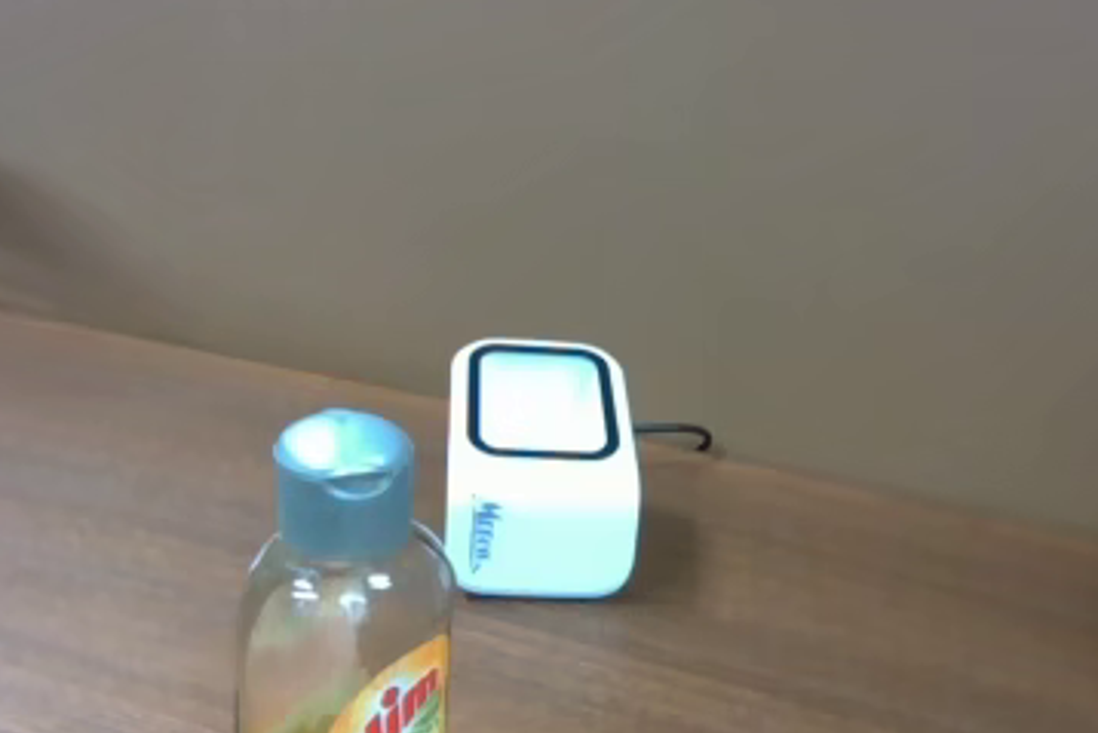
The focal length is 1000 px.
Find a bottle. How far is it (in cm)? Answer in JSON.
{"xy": [345, 614], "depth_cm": 22.9}
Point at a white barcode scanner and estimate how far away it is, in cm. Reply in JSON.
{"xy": [541, 522], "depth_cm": 45.5}
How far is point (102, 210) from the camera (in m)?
0.711
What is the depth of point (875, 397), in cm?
59.8
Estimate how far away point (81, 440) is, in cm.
57.8
